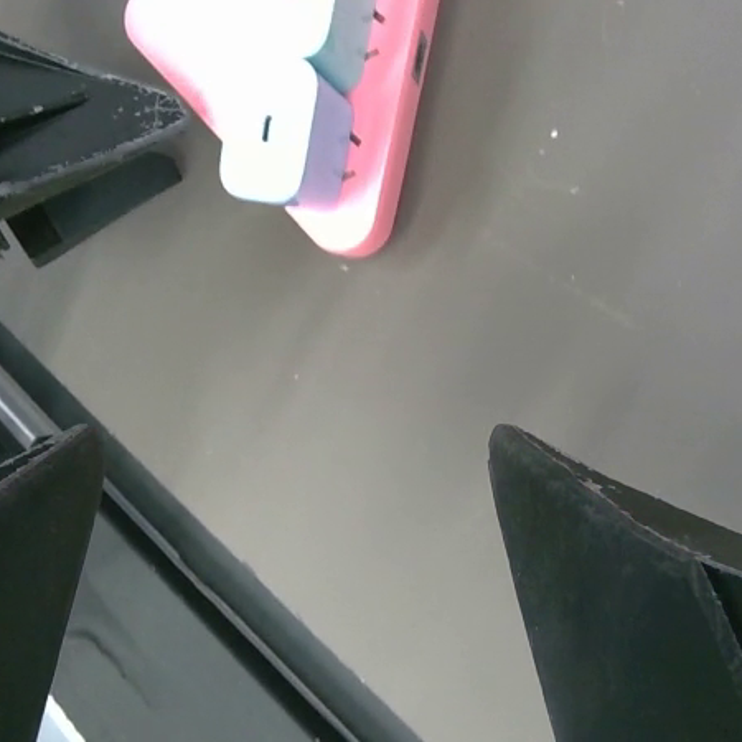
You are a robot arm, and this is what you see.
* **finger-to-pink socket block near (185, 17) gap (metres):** 0.181
